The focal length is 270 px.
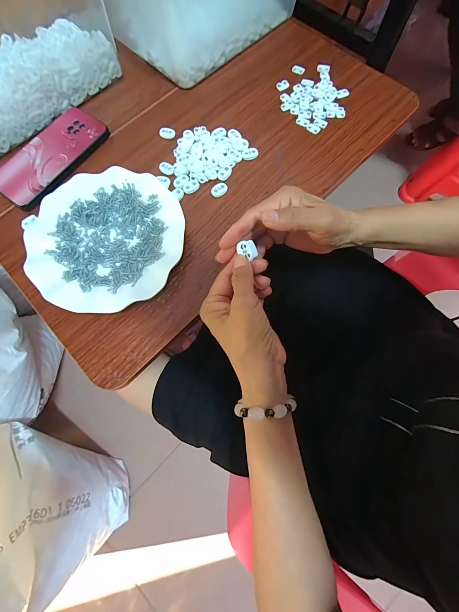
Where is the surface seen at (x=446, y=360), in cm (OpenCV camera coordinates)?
(28.2, 7.0, 35.6)

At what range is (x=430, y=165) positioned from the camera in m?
0.86

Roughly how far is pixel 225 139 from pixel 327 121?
15.1 cm

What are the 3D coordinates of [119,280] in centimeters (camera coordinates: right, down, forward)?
(-12.8, -3.1, 31.8)

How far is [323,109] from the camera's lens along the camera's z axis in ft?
1.25

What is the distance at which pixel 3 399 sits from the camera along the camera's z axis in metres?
0.58

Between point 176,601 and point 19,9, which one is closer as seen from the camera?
point 19,9

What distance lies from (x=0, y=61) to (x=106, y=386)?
508 mm

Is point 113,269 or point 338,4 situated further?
point 338,4

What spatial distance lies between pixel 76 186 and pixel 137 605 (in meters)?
0.99

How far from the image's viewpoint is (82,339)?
1.024 ft

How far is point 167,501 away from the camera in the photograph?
701mm

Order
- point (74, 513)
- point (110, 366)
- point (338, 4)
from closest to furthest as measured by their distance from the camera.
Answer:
point (110, 366)
point (74, 513)
point (338, 4)

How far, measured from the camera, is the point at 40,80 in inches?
13.78

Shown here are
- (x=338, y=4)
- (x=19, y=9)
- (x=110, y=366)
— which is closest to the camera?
(x=110, y=366)

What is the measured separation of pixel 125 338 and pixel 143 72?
0.42 metres

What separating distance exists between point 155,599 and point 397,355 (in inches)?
31.46

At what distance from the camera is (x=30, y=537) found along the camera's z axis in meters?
0.51

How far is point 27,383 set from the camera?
2.047ft

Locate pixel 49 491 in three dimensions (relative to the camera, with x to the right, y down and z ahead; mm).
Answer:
(-362, 371, 559)

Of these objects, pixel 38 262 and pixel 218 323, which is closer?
pixel 218 323

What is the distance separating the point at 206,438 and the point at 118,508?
1.511 feet

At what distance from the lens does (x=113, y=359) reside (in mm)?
304
